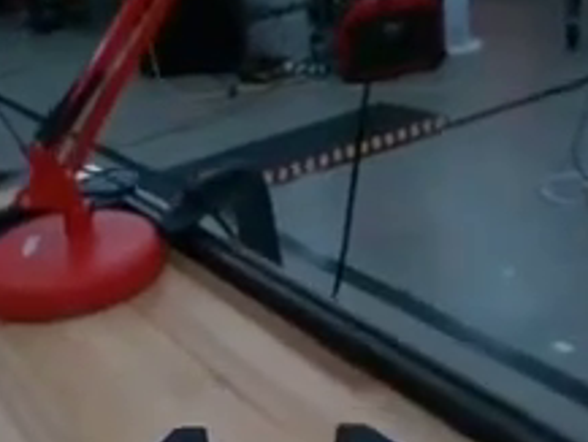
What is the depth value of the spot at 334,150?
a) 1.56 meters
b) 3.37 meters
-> b) 3.37 meters
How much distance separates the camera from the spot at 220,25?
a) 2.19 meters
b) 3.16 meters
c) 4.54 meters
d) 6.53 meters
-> c) 4.54 meters
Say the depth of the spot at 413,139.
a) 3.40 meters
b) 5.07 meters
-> a) 3.40 meters
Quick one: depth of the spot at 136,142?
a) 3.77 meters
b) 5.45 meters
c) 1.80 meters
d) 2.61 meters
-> a) 3.77 meters
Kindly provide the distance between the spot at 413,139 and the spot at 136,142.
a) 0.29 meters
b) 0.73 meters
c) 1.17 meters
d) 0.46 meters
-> c) 1.17 meters
